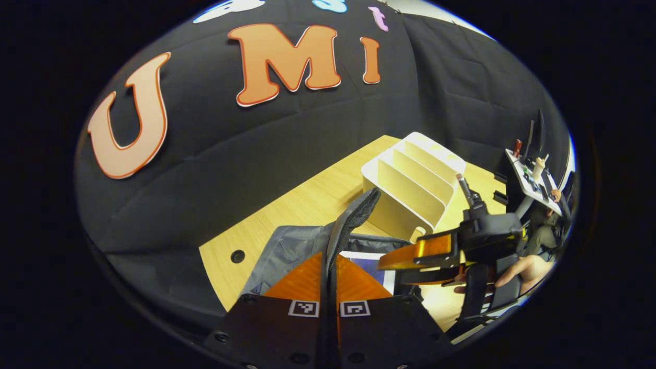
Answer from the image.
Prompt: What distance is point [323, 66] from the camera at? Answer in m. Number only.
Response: 0.421

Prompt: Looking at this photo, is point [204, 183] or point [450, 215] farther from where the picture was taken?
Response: point [450, 215]

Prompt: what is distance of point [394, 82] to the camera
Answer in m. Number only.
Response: 0.723

